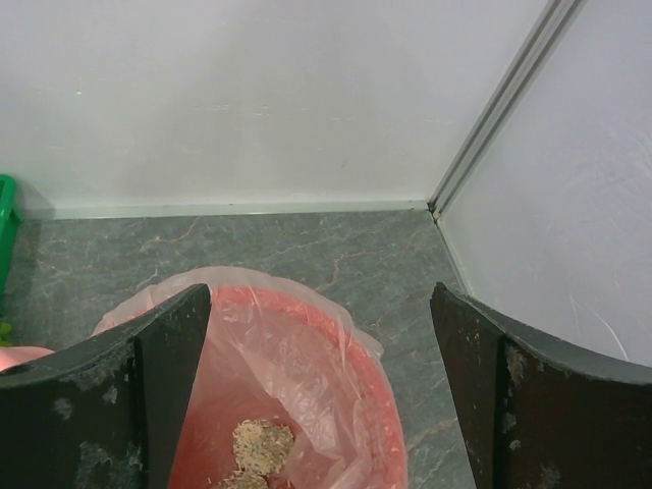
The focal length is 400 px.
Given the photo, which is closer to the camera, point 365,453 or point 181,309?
point 181,309

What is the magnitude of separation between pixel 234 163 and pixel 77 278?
0.911ft

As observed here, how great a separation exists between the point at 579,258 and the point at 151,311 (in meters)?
0.540

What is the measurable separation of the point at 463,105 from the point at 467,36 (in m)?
0.115

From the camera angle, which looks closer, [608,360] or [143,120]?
[608,360]

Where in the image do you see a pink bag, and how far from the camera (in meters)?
(295, 357), 0.364 meters

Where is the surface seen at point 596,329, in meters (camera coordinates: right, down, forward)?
(0.335, 0.104, 0.485)

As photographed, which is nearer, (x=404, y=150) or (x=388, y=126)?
(x=388, y=126)

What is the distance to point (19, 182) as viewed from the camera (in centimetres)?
57.3

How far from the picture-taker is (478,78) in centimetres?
57.9

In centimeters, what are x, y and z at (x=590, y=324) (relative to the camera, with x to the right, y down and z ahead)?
(33.2, 9.9, 49.2)

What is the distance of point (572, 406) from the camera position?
0.067m

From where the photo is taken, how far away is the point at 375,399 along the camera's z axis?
0.312 metres

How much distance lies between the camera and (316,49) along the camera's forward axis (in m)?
0.498

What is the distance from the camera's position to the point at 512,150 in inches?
23.81

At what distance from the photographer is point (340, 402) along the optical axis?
34.1 centimetres

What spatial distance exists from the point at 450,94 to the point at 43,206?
2.118 feet

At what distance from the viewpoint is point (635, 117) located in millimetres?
427
